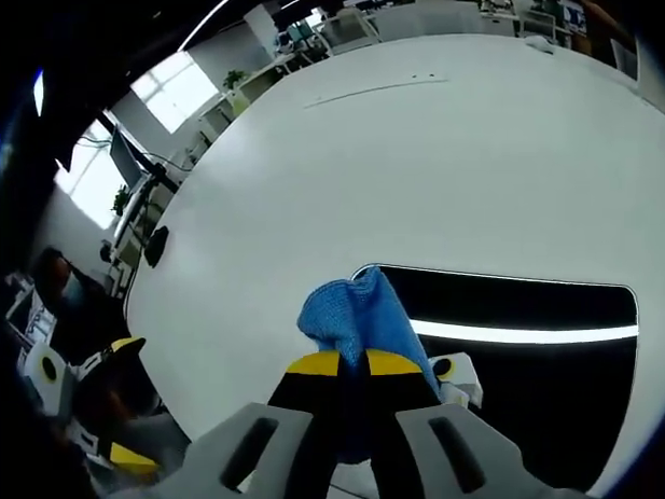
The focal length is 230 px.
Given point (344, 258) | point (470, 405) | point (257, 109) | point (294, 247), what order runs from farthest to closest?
point (257, 109) → point (294, 247) → point (344, 258) → point (470, 405)

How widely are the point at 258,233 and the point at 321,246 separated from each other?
0.090 m

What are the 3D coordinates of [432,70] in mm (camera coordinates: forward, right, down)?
(293, 183, -336)

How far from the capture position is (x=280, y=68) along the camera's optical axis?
3.014m

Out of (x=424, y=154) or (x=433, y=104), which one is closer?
(x=424, y=154)

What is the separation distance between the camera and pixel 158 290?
319 mm

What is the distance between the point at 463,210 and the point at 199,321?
0.286m

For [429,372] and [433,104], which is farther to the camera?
[433,104]

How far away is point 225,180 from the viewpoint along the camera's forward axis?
1.233 feet

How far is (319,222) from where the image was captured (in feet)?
0.678

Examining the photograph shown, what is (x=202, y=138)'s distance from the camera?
388.8 cm

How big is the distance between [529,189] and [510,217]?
0.126 ft

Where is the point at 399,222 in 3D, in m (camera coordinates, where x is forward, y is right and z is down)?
(0.169, 0.051, -0.021)

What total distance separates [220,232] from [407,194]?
0.243m

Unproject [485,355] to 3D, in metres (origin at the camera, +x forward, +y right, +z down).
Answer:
(0.095, 0.085, 0.059)

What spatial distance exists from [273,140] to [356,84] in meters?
0.206

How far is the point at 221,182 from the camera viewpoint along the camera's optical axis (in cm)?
38.3

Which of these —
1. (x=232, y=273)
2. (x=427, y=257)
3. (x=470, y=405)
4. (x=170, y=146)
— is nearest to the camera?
(x=470, y=405)

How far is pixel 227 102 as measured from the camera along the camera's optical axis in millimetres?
3480

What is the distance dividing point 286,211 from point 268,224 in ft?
0.078

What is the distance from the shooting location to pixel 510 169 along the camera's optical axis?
0.142 metres

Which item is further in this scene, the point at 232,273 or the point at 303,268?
the point at 232,273

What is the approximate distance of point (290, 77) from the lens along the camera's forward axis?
2.486 feet
